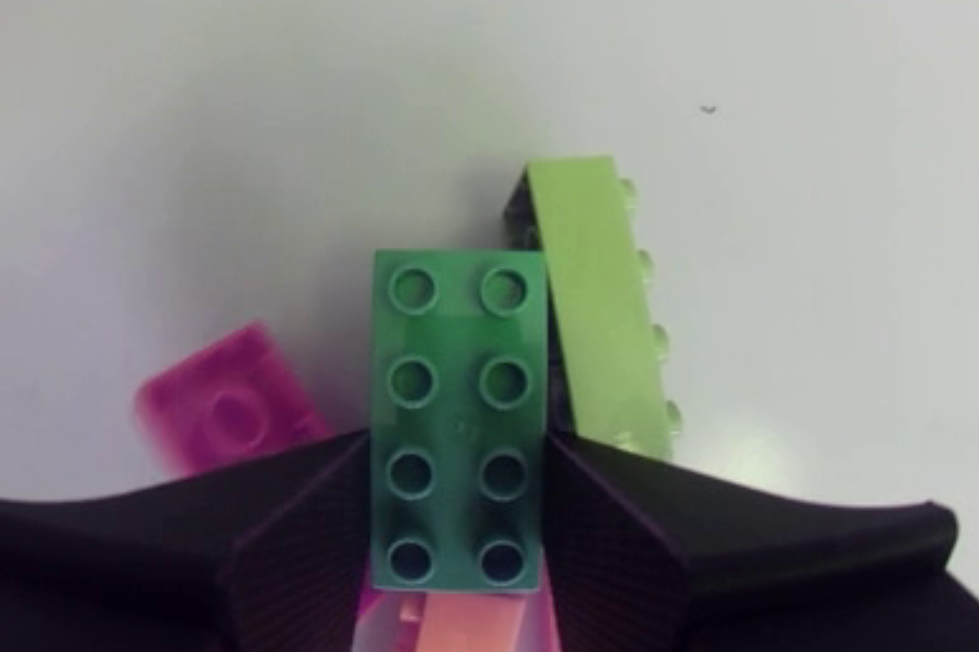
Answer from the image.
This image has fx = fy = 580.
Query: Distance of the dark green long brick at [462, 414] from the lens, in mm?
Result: 101
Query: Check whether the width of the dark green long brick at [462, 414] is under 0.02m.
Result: no
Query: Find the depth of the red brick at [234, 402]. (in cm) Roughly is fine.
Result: 12
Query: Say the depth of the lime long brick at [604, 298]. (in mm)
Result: 107
